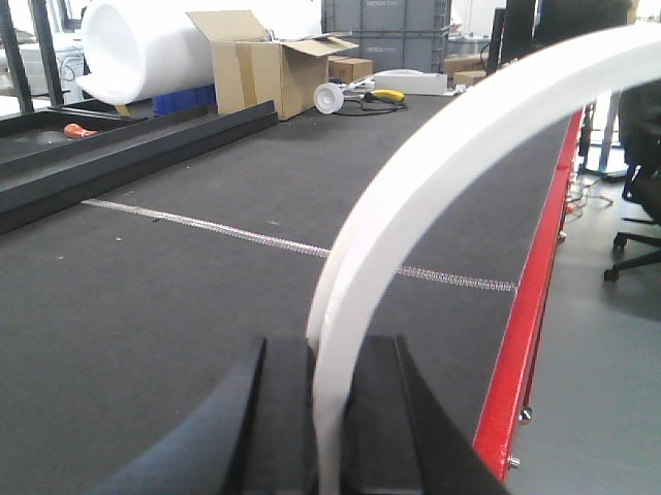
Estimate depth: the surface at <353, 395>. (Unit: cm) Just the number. 9.3
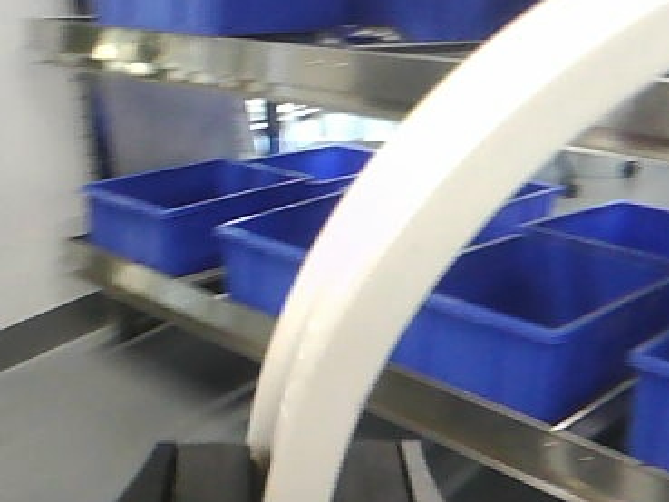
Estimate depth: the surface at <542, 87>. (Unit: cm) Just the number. 8.3
